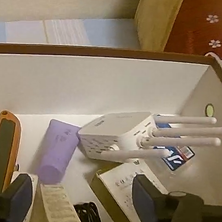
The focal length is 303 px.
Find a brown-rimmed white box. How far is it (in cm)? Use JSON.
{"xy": [50, 49], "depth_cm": 32.1}
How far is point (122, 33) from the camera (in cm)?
57.0
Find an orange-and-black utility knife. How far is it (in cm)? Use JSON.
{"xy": [2, 149], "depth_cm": 33.4}
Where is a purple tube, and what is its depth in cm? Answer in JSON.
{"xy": [57, 151], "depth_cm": 34.9}
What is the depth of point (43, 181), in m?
0.327
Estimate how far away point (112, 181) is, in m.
0.317
